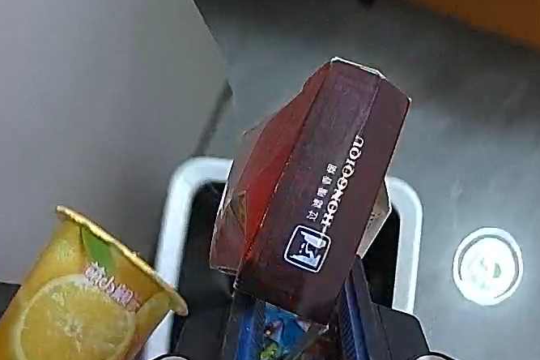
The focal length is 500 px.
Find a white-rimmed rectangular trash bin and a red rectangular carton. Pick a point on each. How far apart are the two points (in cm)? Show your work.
White-rimmed rectangular trash bin: at (408, 225), depth ≈ 38.7 cm
Red rectangular carton: at (316, 190), depth ≈ 10.1 cm
Offset across the image ≈ 9.6 cm
Depth offset = 38.7 - 10.1 = 28.6 cm
Distance = √(offset across the image² + depth offset²) = √(9.6² + 28.6²) = 30.2 cm
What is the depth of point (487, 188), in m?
0.68
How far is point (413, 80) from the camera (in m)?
0.74
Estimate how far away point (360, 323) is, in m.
0.09
